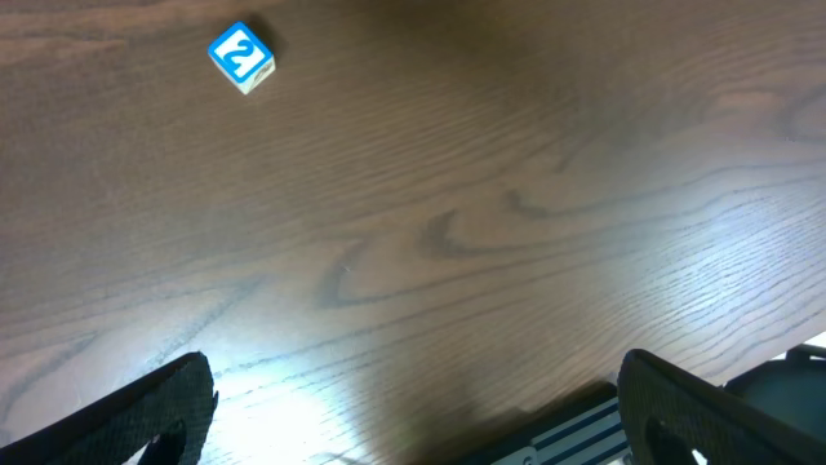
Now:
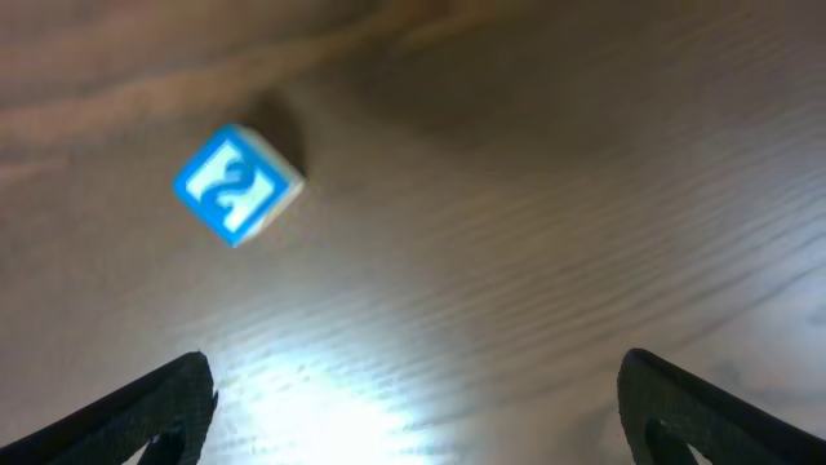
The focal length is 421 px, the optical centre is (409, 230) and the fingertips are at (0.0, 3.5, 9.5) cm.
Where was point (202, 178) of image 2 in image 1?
[224, 46]
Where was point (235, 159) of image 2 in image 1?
[243, 38]
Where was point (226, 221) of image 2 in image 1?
[237, 72]
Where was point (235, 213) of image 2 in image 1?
[242, 68]
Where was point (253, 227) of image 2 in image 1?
[250, 79]
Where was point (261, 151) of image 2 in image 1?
[256, 37]
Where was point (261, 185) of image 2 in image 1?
[257, 53]
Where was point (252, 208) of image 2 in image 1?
[252, 66]
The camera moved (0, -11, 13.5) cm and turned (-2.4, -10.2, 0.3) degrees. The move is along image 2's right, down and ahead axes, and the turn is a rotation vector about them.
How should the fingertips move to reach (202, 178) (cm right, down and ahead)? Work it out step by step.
In image 1: (224, 46)
Lens distortion: small
Corrected for the turn = (224, 46) rotated by (2.4, 10.2, -0.3) degrees = (304, 37)
Shift in y = 37 − 178 = -141 px
Pixels from centre = 37 − 230 = -193 px
Depth = (focal length × move down − pixels from centre × move ahead) ÷ shift = (421 × (-11) − (-193) × 13.5) ÷ (-141) = (-4631 − (-2605.5)) ÷ (-141) = -2025.5 ÷ (-141) = 14.4 cm
Right of the camera = (x − centre x) × depth ÷ focal length = (202 − 409) × 14.4 ÷ 421 = -7.1 cm
Down from the camera = (y − centre y) × depth ÷ focal length = (178 − 230) × 14.4 ÷ 421 = -1.8 cm
Offset = (right, down, depth) − fingertips = (-7.1, -1.8, 14.4) − (0.0, 3.5, 9.5) = (-7.1, -5.3, 4.9) cm
Between the fingers? no
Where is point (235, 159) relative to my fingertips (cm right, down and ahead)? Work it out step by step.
In image 1: (243, 38)
Lens distortion: small
Corrected for the turn = (243, 38) rotated by (2.4, 10.2, -0.3) degrees = (321, 28)
Shift in y = 28 − 159 = -131 px
Pixels from centre = 28 − 230 = -202 px
Depth = (focal length × move down − pixels from centre × move ahead) ÷ shift = (421 × (-11) − (-202) × 13.5) ÷ (-131) = (-4631 − (-2727)) ÷ (-131) = -1904 ÷ (-131) = 14.5 cm
Right of the camera = (x − centre x) × depth ÷ focal length = (235 − 409) × 14.5 ÷ 421 = -6.0 cm
Down from the camera = (y − centre y) × depth ÷ focal length = (159 − 230) × 14.5 ÷ 421 = -2.4 cm
Offset = (right, down, depth) − fingertips = (-6.0, -2.4, 14.5) − (0.0, 3.5, 9.5) = (-6.0, -5.9, 5.0) cm
Between the fingers? no
